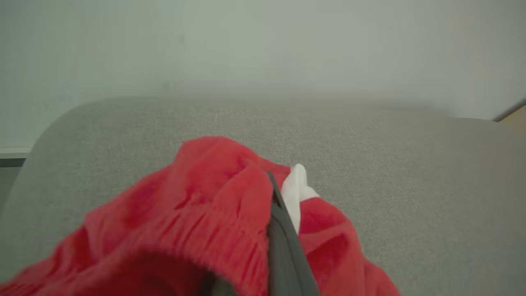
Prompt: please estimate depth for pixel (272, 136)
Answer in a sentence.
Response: It's 8.6 in away.

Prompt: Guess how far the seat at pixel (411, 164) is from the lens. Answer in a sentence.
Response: I'd say 10.3 in.

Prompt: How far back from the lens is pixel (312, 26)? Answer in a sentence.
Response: That's 11.5 in.

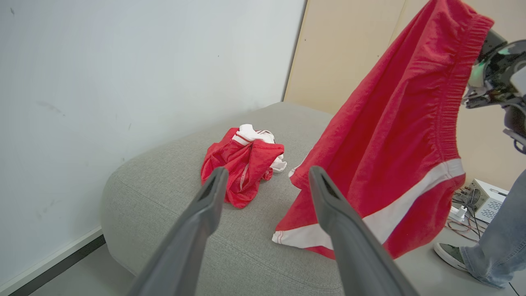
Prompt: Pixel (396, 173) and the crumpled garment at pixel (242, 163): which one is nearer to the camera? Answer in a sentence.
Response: It looks like pixel (396, 173) is nearer.

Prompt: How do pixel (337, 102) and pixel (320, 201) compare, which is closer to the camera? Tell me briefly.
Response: Pixel (320, 201), I think.

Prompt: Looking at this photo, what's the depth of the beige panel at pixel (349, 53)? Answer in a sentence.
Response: That's 48.9 in.

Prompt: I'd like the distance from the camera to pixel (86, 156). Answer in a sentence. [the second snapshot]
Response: Its depth is about 18.9 in.

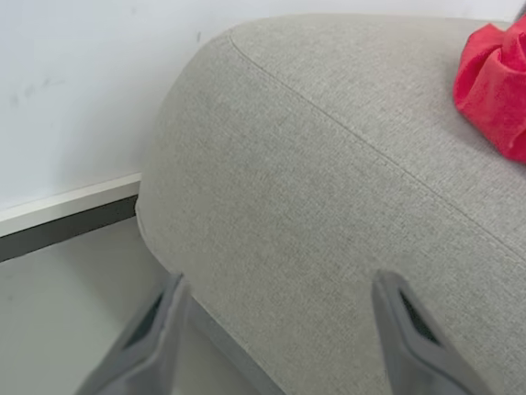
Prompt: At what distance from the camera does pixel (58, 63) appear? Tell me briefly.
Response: Somewhere near 17.4 in.

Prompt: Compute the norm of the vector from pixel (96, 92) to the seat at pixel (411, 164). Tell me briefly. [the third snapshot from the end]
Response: Looks like 20.0 in.

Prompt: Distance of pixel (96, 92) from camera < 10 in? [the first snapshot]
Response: No.

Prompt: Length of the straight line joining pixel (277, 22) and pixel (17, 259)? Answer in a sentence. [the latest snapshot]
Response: The distance is about 15.8 in.

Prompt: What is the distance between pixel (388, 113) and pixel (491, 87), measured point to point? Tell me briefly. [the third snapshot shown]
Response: About 2.7 in apart.

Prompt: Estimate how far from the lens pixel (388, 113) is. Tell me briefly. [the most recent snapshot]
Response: Depth: 13.0 in.

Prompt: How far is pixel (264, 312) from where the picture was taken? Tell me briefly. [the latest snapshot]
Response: 14.5 in or so.

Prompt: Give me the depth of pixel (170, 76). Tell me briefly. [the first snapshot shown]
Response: Roughly 13.1 in.

